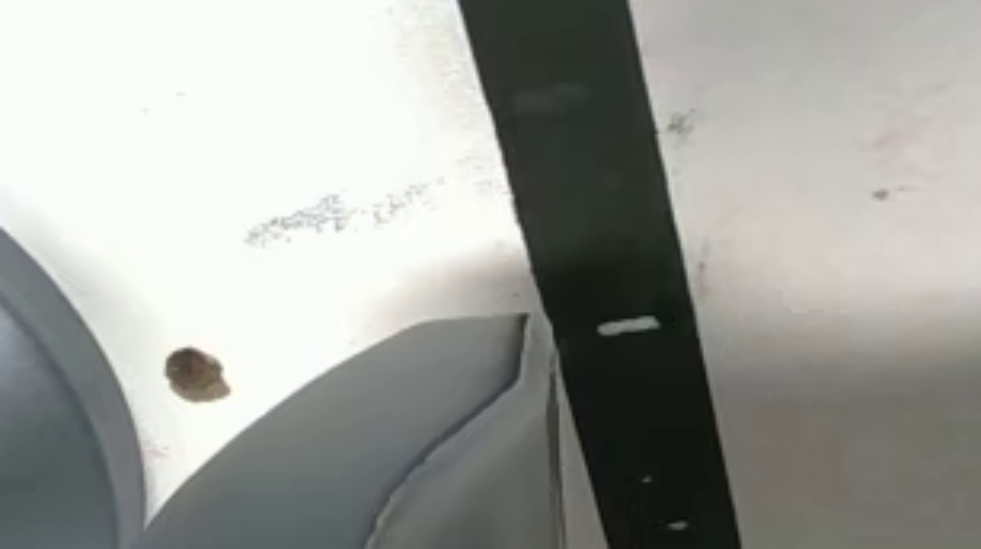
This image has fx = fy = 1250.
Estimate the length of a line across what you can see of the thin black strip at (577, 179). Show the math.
Actual size ~ 1.9 cm
Opposite edges: (514, 194), (661, 160)
Apparent size = sqrt((661 - 514)**2 + (194 - 160)**2) = 151 px
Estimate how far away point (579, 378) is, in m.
0.176
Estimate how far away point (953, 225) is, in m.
0.160
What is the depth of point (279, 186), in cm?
16.5
